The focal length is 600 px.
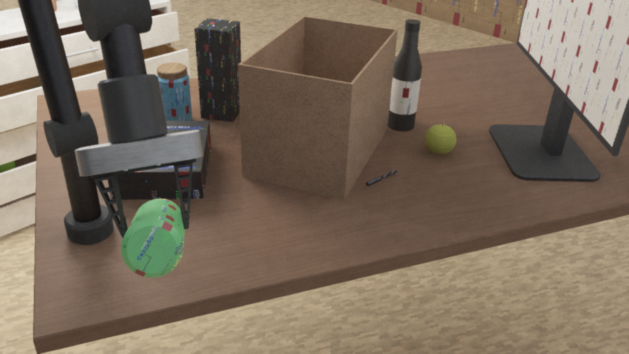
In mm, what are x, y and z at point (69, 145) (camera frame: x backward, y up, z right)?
(-847, 44, -345)

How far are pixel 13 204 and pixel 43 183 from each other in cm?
110.3

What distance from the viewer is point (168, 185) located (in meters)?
1.036

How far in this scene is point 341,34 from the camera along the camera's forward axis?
1.233 m

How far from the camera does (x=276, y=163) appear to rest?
1078 millimetres

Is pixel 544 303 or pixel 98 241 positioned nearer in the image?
pixel 98 241

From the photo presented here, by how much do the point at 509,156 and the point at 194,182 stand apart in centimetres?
61.6

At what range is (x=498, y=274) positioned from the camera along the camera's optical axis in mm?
2000

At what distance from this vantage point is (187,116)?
4.190 feet

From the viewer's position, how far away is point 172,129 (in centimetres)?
115.2

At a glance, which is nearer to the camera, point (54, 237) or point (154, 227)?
point (154, 227)

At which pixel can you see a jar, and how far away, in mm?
[154, 239], 598 mm

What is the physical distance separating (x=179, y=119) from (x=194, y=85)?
0.228 meters

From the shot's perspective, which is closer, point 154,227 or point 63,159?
point 154,227

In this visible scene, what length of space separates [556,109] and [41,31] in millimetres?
919

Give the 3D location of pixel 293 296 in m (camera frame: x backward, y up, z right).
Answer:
(-1.883, -0.371, -0.065)

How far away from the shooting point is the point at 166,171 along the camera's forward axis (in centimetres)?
102.4

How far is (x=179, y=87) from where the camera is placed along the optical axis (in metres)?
1.233

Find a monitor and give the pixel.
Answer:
[580, 81]

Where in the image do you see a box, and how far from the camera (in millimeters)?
(218, 68), 1250 millimeters
